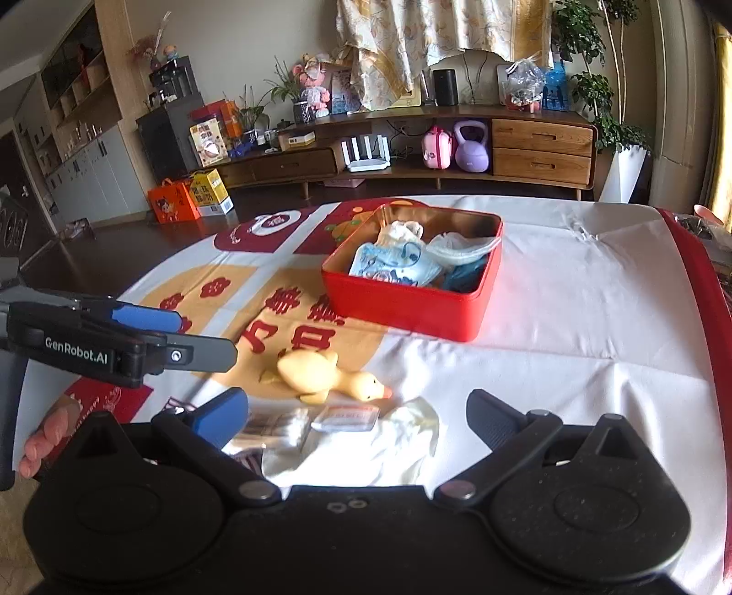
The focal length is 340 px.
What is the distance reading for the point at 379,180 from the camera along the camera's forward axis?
6.496ft

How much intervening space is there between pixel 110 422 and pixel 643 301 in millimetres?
497

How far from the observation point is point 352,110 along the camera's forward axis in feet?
5.726

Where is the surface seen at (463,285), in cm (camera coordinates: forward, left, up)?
(35.1, -11.0, 2.8)

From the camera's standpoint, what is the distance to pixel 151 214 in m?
2.500

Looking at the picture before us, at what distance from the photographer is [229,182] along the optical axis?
6.825 ft

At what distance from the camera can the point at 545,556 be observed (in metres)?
0.035

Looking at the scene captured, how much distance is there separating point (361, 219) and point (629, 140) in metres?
1.457

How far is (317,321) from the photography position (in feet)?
1.338

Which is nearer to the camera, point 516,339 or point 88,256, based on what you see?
point 516,339

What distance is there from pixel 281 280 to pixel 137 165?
9.228 ft

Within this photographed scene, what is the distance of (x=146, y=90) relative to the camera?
6.614ft

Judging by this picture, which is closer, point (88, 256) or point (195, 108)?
point (195, 108)

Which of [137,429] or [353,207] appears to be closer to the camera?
[137,429]

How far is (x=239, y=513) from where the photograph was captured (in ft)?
0.159

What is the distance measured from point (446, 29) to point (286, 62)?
40.07 inches

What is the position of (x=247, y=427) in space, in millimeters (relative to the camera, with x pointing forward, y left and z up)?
(275, 98, -101)

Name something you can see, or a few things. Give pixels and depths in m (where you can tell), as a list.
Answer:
- wooden cabinet [540, 157]: 1.317 m
- white crumpled bag [366, 449]: 0.254 m
- yellow soft duck [320, 373]: 0.310 m
- red tin [403, 306]: 0.349 m
- small clear packet [348, 417]
